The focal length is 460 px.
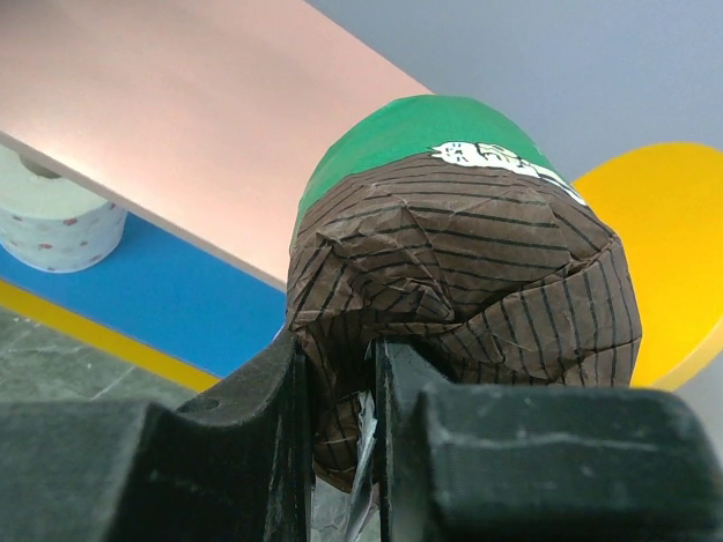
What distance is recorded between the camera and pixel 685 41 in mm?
381

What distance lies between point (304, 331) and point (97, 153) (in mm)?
171

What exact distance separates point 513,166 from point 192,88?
0.674ft

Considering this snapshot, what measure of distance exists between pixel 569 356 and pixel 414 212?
0.167ft

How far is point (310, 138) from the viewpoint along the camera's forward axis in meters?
0.278

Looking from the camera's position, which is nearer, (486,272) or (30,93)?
(486,272)

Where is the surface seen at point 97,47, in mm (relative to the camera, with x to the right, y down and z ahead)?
(-138, -117, 236)

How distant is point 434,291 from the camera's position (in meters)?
0.105

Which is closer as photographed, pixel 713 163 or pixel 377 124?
pixel 377 124

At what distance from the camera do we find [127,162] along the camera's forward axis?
8.76 inches

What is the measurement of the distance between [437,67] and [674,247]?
32.5 cm

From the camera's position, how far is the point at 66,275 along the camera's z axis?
428 mm

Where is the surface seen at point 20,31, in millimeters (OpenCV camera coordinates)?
(-166, -117, 221)

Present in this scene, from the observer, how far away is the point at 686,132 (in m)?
0.443

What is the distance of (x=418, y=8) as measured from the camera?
439mm

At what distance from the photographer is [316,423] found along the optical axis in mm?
117

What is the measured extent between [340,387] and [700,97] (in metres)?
0.480

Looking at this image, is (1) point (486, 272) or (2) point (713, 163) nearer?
(1) point (486, 272)

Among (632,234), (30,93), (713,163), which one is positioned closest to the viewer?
(30,93)

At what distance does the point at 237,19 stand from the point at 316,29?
5.5cm

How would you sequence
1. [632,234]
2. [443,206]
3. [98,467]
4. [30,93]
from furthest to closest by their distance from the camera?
[632,234]
[30,93]
[443,206]
[98,467]

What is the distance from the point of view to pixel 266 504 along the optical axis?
0.067m

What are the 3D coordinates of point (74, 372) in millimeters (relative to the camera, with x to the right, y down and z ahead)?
(-330, 117, 527)
